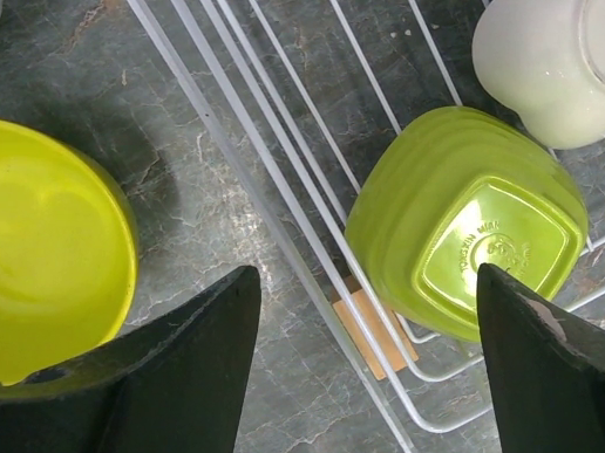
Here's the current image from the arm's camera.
### If this photo were mirrored left to right, would the lime green bowl @ 469,199 end up on the right half?
No.

### If only the right half of the picture were kept, would the lime green bowl @ 469,199 be cropped out?
No.

### For a person standing where the camera is and facing the same way, which hand, right or left, is farther from the white bowl @ 583,29?
Left.

